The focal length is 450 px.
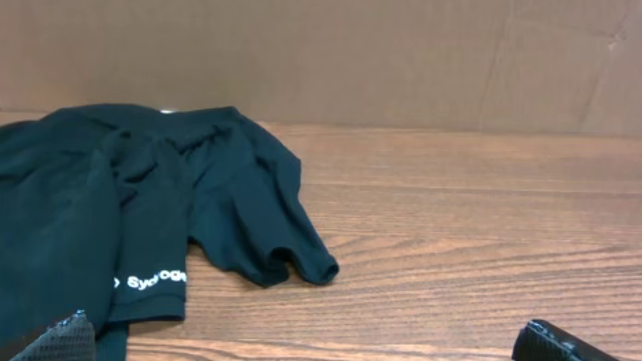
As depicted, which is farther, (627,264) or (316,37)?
(316,37)

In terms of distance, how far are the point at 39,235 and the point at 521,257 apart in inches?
15.95

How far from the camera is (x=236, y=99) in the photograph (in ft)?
1.979

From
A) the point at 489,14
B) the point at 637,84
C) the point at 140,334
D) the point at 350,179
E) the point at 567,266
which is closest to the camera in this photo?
the point at 140,334

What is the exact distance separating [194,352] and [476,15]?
0.487 m

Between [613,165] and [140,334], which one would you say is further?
[613,165]

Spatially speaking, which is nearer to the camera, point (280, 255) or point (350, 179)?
point (280, 255)

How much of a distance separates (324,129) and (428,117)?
0.479 feet

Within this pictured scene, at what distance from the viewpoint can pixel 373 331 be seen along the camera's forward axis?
312 millimetres

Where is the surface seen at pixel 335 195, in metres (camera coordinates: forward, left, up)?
(0.464, -0.015, -0.016)

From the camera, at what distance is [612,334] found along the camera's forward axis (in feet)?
1.061

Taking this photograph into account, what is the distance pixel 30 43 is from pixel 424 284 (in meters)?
0.561

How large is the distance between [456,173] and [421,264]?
0.177 meters

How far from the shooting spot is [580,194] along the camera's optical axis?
1.622 feet

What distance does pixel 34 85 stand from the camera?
0.589 meters

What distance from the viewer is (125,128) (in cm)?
53.2

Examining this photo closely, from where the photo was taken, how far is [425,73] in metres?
0.584

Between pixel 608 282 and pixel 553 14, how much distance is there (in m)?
0.337

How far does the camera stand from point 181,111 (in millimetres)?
590

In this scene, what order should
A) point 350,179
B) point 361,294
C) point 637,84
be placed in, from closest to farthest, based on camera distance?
point 361,294 < point 350,179 < point 637,84

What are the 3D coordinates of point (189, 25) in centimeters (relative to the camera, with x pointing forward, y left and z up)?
(54.5, 16.2, 19.2)

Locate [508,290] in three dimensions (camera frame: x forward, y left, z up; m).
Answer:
(0.356, -0.148, -0.087)

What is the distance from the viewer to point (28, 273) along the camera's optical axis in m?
0.310
